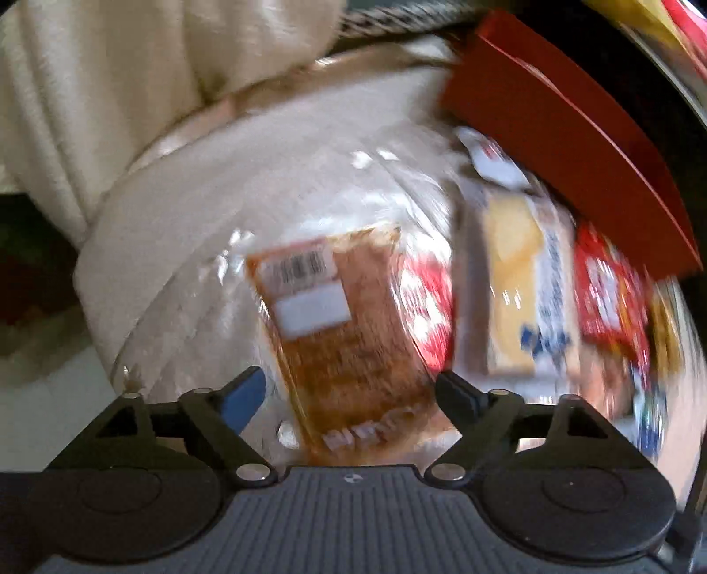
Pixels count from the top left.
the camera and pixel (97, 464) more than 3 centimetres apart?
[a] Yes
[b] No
[a] Yes
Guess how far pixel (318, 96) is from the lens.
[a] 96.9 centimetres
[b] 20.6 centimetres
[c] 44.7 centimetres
[b] 20.6 centimetres
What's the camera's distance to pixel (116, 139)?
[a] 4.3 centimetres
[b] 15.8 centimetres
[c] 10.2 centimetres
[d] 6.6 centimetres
[b] 15.8 centimetres
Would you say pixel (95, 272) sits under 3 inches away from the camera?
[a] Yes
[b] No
[b] No
